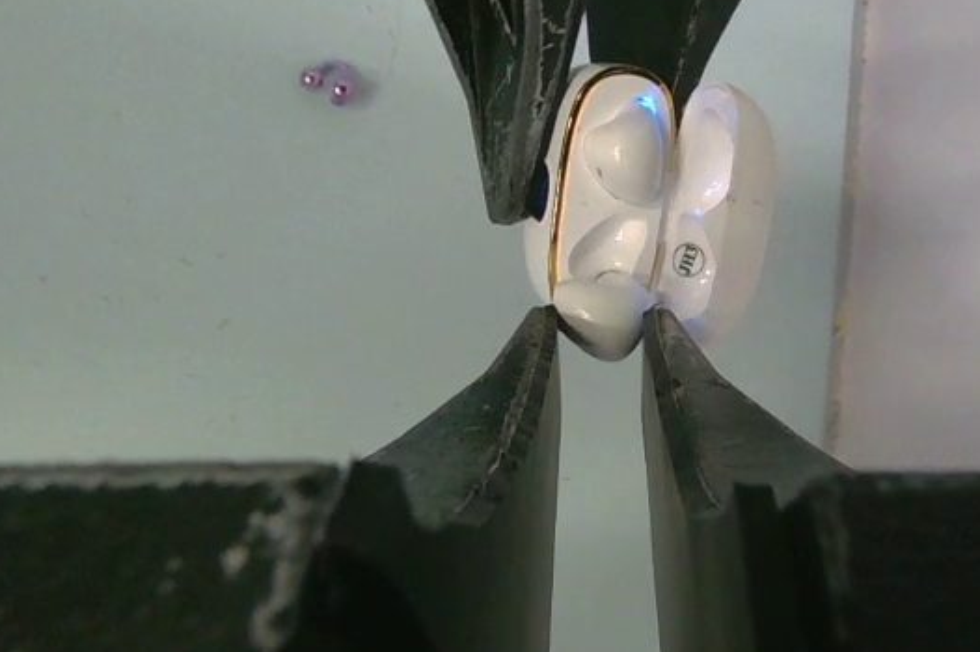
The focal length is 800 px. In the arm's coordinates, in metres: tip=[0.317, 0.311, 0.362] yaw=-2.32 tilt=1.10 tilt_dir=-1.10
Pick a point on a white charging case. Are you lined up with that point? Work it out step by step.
White charging case: pixel (647, 230)
Going straight down, the gripper lands at: (593, 324)
Gap right in the picture ≈ 0.006 m
Gap up in the picture ≈ 0.018 m
Picture right, in the arm's axes = (cos(yaw), sin(yaw)) = (cos(-2.32), sin(-2.32)) = (-0.681, -0.732)
Picture up, in the arm's axes = (-sin(yaw), cos(yaw)) = (0.732, -0.681)
Move = gap right × picture right + gap up × picture up = 0.006 × (-0.681, -0.732) + 0.018 × (0.732, -0.681) = (0.009, -0.017) m
Target = tip + move = (0.317, 0.311) + (0.009, -0.017) = (0.326, 0.294) m
Length of the move = √(0.009² + (-0.017)²) = 0.019 m
Lined up (within 0.02 m)? 0.019 < 0.02, so yes
